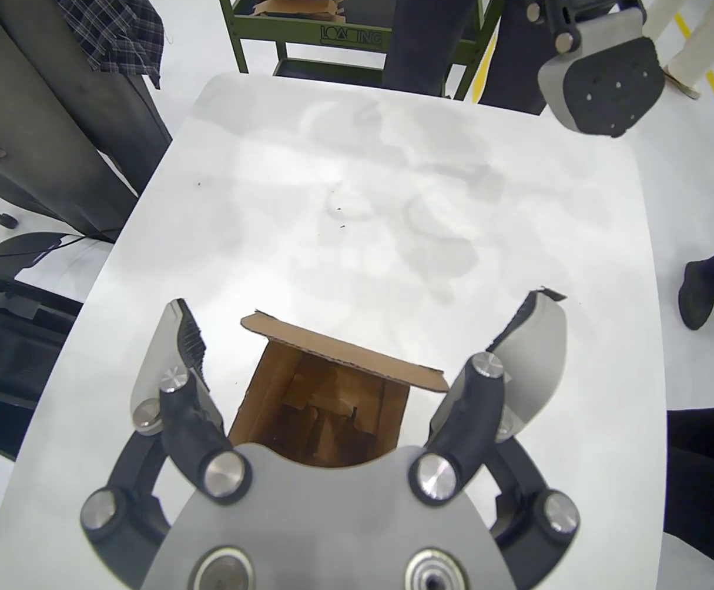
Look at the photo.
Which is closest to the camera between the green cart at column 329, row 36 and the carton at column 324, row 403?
The carton
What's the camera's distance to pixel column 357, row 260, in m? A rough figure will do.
0.29m
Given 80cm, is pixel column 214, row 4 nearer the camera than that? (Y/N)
N
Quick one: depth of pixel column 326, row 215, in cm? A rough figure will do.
31cm
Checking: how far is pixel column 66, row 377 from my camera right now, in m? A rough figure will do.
0.26m
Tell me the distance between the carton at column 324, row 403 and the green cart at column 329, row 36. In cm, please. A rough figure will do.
85cm
